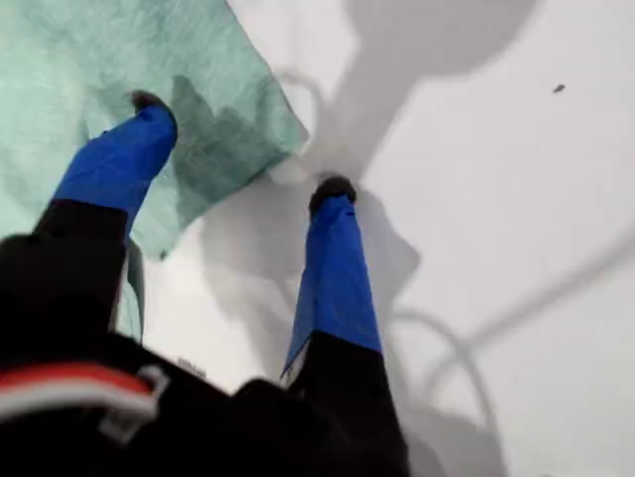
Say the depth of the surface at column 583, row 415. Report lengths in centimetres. The surface at column 583, row 415 is at a depth of 17.9cm.
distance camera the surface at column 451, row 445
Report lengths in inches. The surface at column 451, row 445 appears at a camera distance of 8.1in.
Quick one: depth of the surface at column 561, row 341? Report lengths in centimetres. Relative to the camera, the surface at column 561, row 341 sits at a depth of 17.6cm.
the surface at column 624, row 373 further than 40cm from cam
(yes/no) No.
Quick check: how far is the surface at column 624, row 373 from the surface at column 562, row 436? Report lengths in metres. Straight-line distance, the surface at column 624, row 373 to the surface at column 562, row 436: 0.035m.
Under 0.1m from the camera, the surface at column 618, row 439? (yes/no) No.
